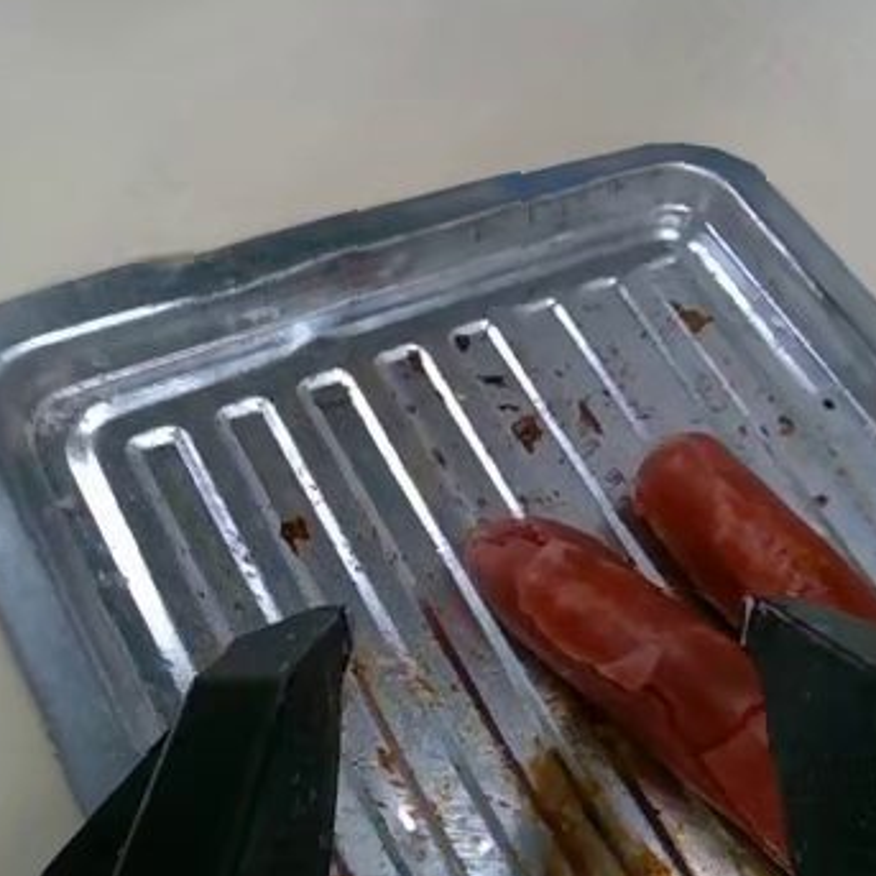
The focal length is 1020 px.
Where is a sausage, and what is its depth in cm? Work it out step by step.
Position in the image: (678, 683)
Endpoints: (612, 718), (700, 615)
Span in pixels = √((700 - 612)² + (718 - 615)²) = 135 px
True span ≈ 1.7 cm
Depth = focal length · true span / span in pixels = 1020 · 1.7 / 135 = 12.8 cm
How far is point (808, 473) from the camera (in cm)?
15.8
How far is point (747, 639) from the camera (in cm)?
12.1
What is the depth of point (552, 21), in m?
0.206
